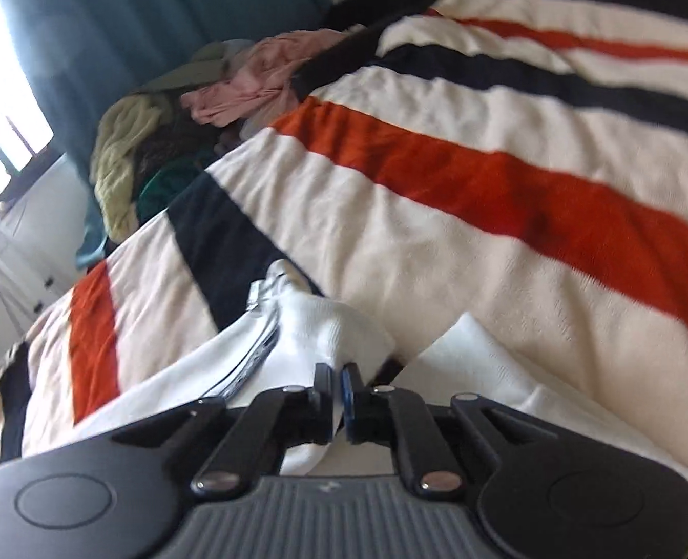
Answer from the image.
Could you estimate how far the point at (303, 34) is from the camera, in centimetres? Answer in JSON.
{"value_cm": 116.5}
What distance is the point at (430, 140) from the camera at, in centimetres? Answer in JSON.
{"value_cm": 37.3}
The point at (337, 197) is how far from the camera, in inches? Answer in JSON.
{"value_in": 14.4}
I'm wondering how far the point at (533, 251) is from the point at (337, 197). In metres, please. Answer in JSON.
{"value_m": 0.200}
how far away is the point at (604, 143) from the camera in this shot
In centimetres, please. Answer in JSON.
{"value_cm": 26.0}
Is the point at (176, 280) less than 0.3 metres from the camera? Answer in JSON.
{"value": false}
